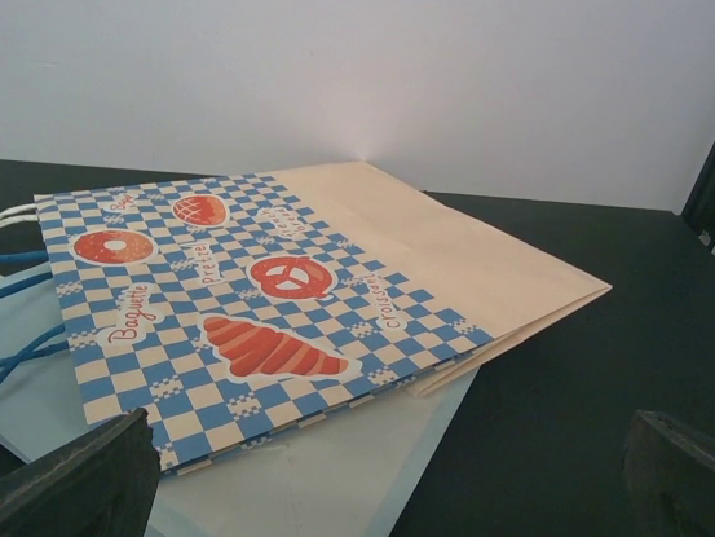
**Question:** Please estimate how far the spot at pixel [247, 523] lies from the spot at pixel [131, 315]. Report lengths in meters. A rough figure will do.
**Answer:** 0.11

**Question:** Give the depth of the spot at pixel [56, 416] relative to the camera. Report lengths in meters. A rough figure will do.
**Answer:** 0.23

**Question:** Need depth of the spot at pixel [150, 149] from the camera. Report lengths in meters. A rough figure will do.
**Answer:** 0.51

